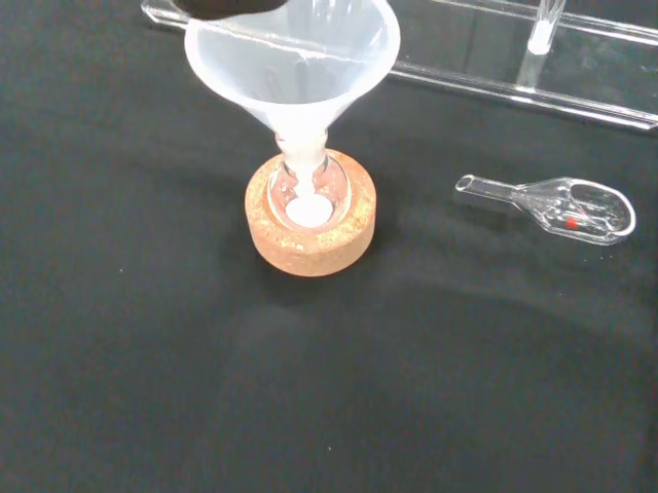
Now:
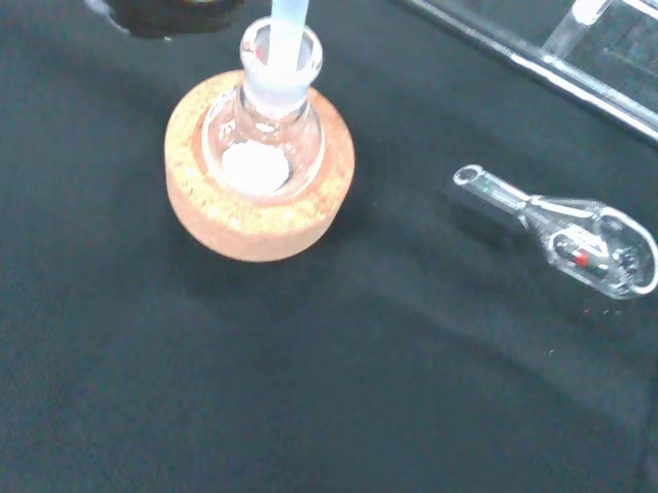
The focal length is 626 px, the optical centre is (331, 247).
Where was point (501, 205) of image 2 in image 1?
[496, 198]
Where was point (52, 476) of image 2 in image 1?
[215, 436]
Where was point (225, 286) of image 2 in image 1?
[304, 296]
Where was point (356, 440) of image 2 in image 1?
[419, 382]
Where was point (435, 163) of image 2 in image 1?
[440, 182]
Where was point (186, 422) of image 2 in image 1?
[296, 389]
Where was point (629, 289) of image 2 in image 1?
[614, 235]
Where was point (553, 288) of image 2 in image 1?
[552, 249]
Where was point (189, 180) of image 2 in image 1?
[265, 227]
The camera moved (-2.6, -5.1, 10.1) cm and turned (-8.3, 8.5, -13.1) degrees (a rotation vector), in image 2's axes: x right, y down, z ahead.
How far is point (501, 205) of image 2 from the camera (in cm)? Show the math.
Match in image 1: (496, 198)
Lens distortion: small
Without the rotation = (496, 198) rotated by (8.3, -8.5, 13.1) degrees = (419, 137)
Disparity in x = 419 - 501 = -82 px
Pixels from centre = 419 - 331 = 88 px
Depth = (focal length * move right - pixels from centre * move ahead) / disparity = (626 * (-2.6) - 88 * 10.1) / (-82) = (-1627.6 - 888.8) / (-82) = -2516.4 / (-82) = 30.7 cm
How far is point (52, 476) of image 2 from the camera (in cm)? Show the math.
Match in image 1: (215, 436)
Lens distortion: small
Without the rotation = (215, 436) rotated by (8.3, -8.5, 13.1) degrees = (90, 305)
Disparity in y = 305 - 476 = -171 px
Pixels from centre = 305 - 247 = 58 px
Depth = (focal length * move down - pixels from centre * move ahead) / disparity = (626 * (-5.1) - 58 * 10.1) / (-171) = (-3192.6 - 585.8) / (-171) = -3778.4 / (-171) = 22.1 cm
